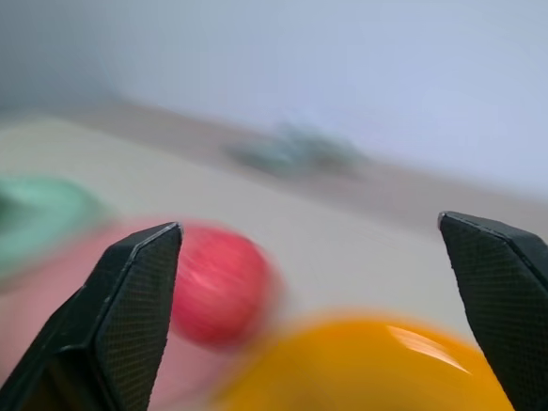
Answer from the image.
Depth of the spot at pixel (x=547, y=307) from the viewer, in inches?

2.4 inches

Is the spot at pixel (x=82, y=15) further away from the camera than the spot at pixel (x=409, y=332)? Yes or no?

yes

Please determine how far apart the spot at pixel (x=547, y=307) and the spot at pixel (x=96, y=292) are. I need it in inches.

3.0 inches

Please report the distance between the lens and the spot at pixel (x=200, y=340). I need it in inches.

9.0 inches

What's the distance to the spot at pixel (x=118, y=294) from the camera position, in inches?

2.5 inches

